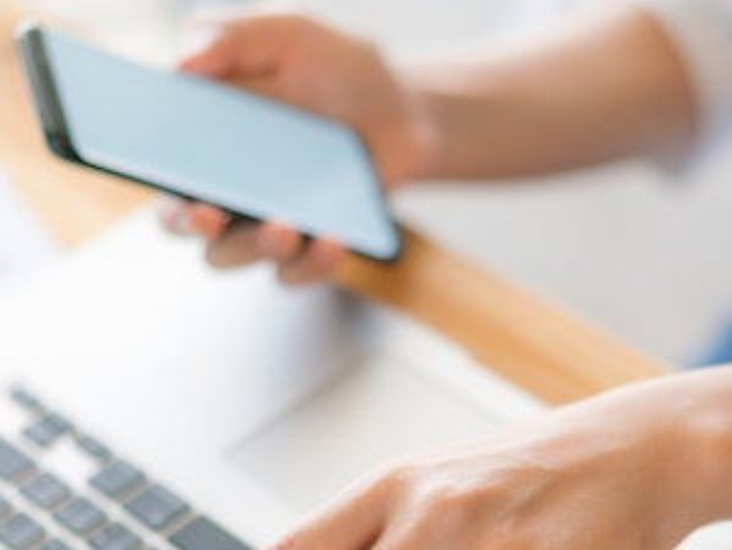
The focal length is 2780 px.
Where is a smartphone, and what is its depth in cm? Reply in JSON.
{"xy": [207, 141], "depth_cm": 102.1}
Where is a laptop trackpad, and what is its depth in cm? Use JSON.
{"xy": [355, 430], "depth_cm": 99.9}
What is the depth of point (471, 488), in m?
0.871
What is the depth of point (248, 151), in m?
1.033
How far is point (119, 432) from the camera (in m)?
0.995
